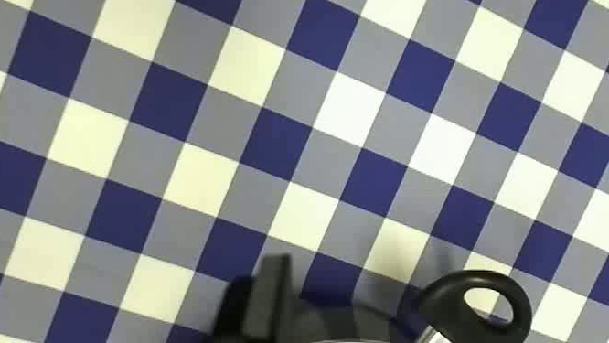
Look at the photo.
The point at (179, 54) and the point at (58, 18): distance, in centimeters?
Looks like 8 cm.

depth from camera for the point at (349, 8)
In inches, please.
I'd estimate 19 in.

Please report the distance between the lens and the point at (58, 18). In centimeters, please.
Maybe 45 cm.

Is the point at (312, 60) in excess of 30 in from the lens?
no

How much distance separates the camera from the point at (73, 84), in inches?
Somewhere near 18 in.

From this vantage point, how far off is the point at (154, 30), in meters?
The point at (154, 30) sits about 0.46 m away.

